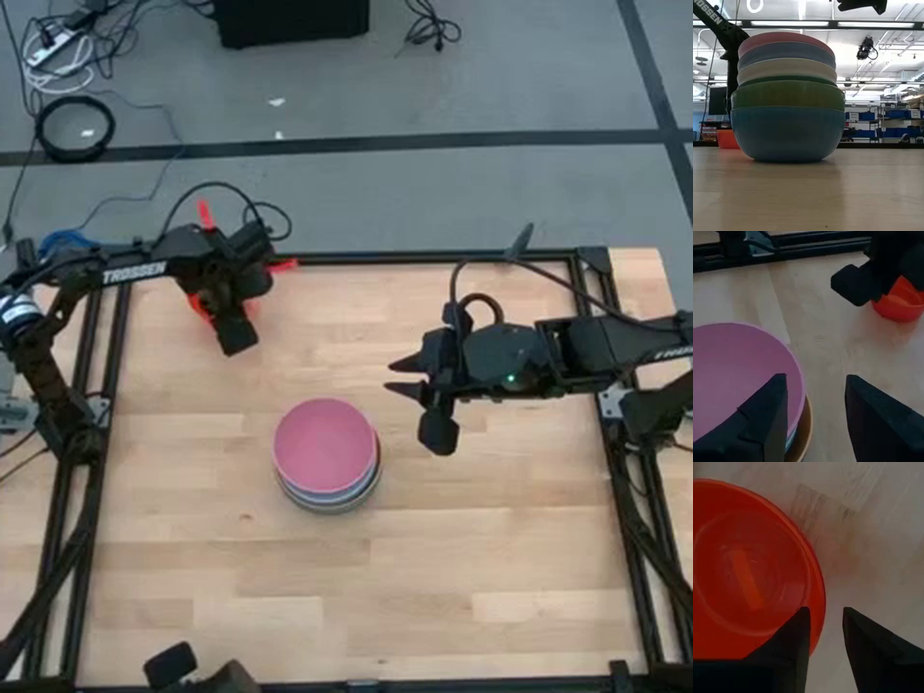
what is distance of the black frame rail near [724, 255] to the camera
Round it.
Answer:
58 centimetres.
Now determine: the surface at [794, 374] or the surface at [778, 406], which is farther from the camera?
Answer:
The surface at [794, 374].
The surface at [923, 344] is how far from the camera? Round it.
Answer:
50 centimetres.
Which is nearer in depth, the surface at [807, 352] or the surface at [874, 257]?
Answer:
The surface at [874, 257].
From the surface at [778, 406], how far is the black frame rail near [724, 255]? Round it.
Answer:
57 centimetres.
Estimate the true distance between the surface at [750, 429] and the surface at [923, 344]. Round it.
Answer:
49 centimetres.
